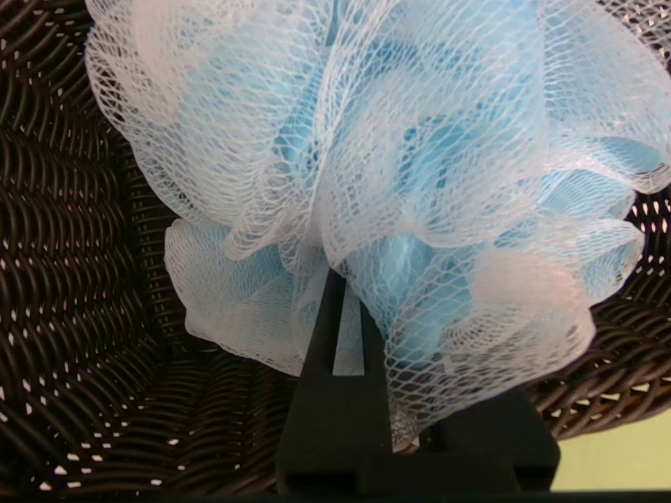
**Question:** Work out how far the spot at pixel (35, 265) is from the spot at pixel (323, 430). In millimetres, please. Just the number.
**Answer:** 125

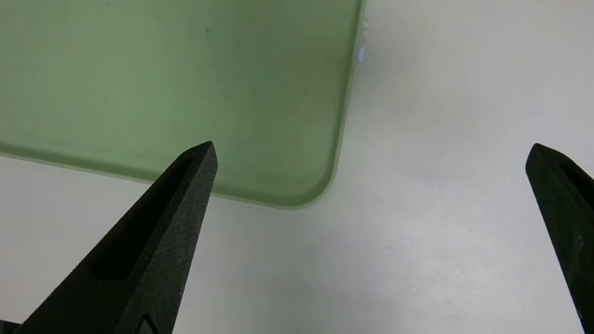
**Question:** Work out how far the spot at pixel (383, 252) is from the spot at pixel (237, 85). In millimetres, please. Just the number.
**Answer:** 163

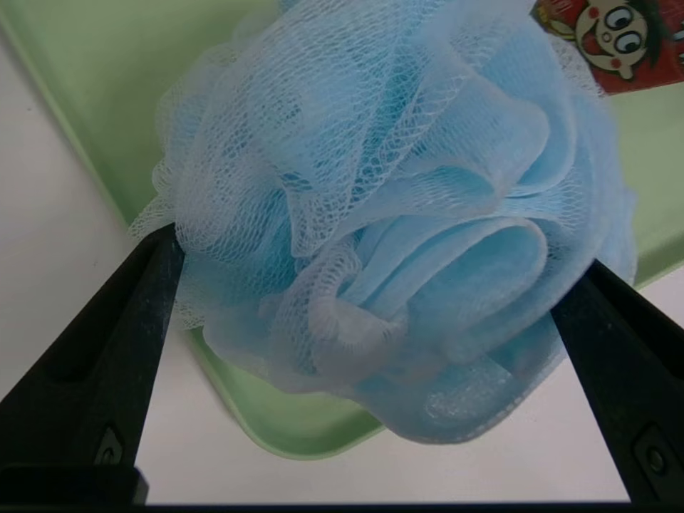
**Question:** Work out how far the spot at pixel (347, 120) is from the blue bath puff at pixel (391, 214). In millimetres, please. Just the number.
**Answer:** 20

